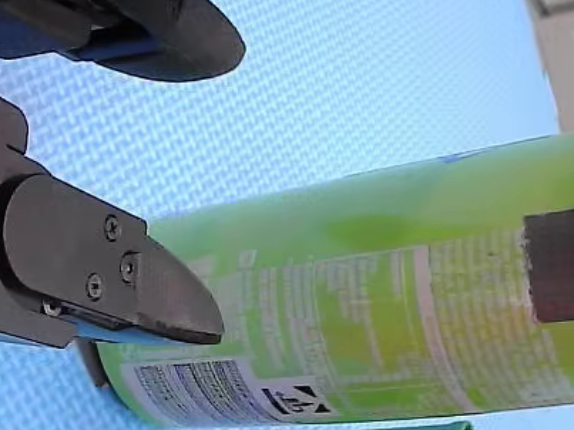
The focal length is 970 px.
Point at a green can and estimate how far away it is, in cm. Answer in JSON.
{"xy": [429, 288], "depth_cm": 17.8}
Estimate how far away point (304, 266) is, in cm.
19.4
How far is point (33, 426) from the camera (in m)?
0.204
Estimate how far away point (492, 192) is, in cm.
17.9
